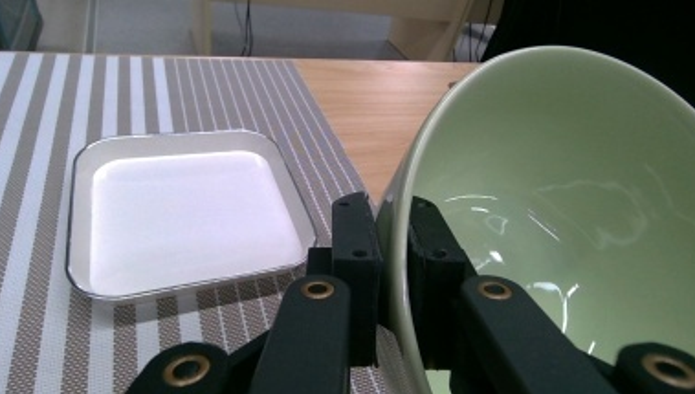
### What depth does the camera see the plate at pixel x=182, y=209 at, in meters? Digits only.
0.291

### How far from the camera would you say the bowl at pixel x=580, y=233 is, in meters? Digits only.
0.152

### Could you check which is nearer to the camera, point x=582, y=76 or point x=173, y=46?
point x=582, y=76

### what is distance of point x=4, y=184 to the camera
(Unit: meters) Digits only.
0.275

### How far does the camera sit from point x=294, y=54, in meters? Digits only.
1.990

